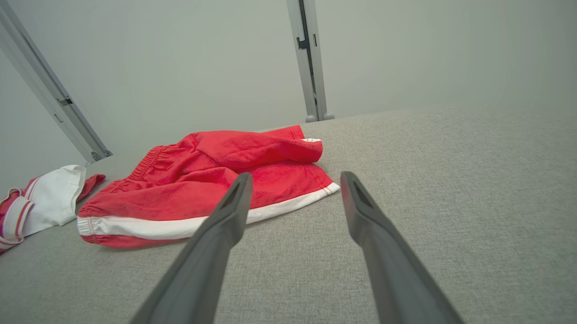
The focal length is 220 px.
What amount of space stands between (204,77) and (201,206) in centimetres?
69.8

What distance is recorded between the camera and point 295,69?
0.766 meters

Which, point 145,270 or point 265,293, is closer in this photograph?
point 265,293

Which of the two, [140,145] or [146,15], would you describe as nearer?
[146,15]

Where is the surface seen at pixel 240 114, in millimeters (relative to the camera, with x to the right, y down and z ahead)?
(-189, -185, 877)

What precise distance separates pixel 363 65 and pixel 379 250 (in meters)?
0.769

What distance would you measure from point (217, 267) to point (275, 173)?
0.714 feet

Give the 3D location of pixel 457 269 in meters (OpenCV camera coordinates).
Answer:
(0.138, 0.089, 0.176)

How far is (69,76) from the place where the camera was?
2.818 feet

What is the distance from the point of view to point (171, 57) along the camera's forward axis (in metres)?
0.786

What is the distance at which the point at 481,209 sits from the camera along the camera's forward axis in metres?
0.213

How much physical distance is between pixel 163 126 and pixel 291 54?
619mm

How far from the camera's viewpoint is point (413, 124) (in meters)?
0.375

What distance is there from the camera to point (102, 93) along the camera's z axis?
35.04 inches

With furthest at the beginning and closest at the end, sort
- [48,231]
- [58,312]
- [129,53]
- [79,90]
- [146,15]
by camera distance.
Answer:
[79,90]
[129,53]
[146,15]
[48,231]
[58,312]

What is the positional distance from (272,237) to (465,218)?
19.2 centimetres

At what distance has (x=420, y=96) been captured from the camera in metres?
0.750

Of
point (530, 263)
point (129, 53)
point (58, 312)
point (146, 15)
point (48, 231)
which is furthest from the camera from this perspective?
point (129, 53)

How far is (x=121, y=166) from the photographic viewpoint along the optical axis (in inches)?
19.37

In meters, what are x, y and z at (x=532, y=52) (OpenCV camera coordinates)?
(0.741, -0.328, 0.626)

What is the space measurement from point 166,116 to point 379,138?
2.874 feet

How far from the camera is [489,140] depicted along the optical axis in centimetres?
29.6

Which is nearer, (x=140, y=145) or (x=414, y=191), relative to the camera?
(x=414, y=191)
